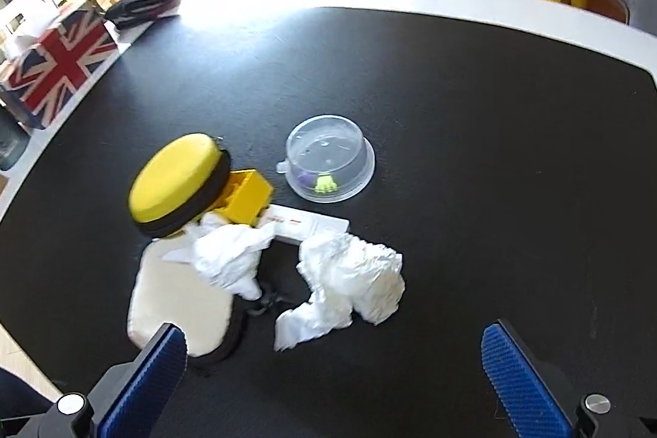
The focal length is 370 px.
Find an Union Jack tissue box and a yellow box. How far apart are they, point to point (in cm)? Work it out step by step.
Union Jack tissue box: at (56, 65), depth ≈ 34.8 cm
Yellow box: at (247, 194), depth ≈ 21.7 cm
Gap across the image ≈ 35.6 cm
Depth gap = 34.8 − 21.7 = 13.1 cm
Straight-line distance = √(gap across the image² + depth gap²) = √(35.6² + 13.1²) = 37.9 cm
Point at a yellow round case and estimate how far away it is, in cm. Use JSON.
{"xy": [178, 191], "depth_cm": 20.1}
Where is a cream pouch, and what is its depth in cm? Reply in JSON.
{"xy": [178, 308], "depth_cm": 19.9}
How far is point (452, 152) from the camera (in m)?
0.241
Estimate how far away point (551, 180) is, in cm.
21.9
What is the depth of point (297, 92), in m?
0.297
